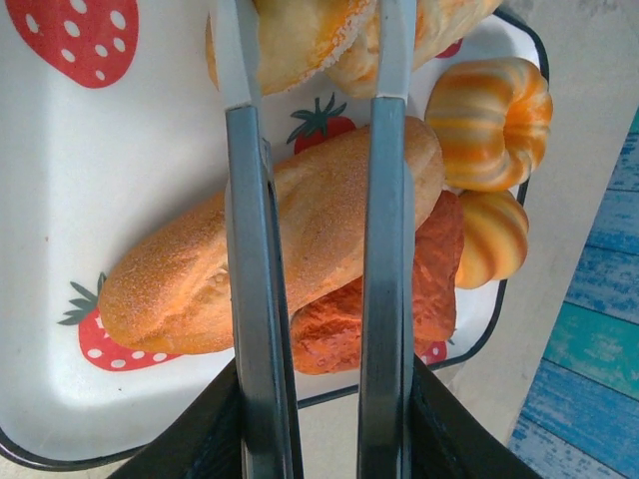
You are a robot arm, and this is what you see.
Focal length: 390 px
The strawberry tray located at x=60, y=200 stays put; if you carried the pale golden roll located at x=301, y=41 there, would you move it right or left across the image?
Left.

The long loaf located at x=301, y=221 is the target. Which way does the strawberry tray located at x=60, y=200 have to move in the image to reach it, right or left?
Right.

Down or up in the picture: which way must the long loaf located at x=301, y=221 go to end up at the pale golden roll located at x=301, y=41?
Up.

